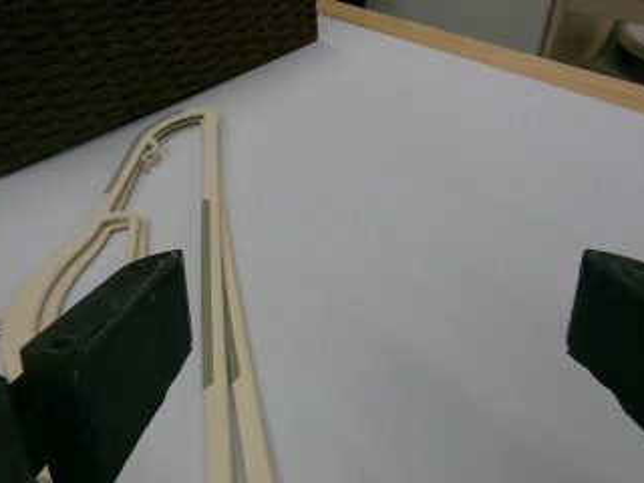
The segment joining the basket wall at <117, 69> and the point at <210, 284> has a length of 241 mm.
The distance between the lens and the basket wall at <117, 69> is 389 mm.
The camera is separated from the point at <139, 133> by 390 mm.
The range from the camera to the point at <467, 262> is 269 mm.
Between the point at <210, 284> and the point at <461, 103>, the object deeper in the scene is the point at <461, 103>.
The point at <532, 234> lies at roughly 280 mm from the camera.
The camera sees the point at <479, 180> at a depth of 322 mm.
